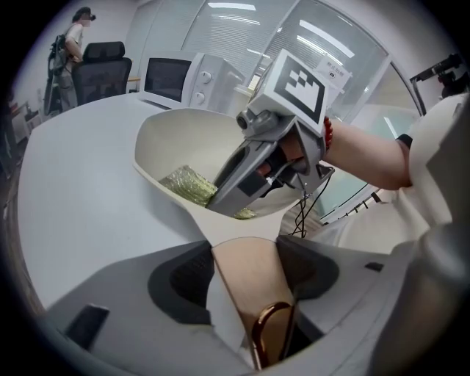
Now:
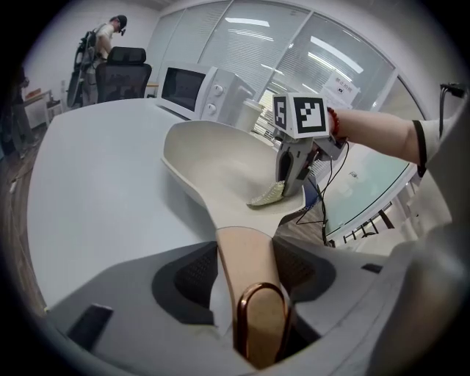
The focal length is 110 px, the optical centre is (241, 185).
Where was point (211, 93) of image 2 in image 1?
[199, 81]
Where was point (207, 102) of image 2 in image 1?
[195, 91]
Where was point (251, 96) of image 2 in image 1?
[241, 82]
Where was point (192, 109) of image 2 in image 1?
[179, 100]
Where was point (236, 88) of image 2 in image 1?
[225, 74]
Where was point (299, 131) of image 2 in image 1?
moved
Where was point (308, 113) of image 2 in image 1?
moved
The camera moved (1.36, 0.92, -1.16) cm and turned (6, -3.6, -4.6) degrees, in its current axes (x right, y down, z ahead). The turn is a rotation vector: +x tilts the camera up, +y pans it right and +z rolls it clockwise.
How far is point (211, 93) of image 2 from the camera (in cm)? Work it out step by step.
Match in image 1: (199, 81)
Lens distortion: too large to triangulate
Estimated depth ≈ 33.8 cm
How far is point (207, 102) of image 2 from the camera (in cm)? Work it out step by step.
Match in image 1: (195, 91)
Lens distortion: too large to triangulate
Estimated depth ≈ 36.2 cm
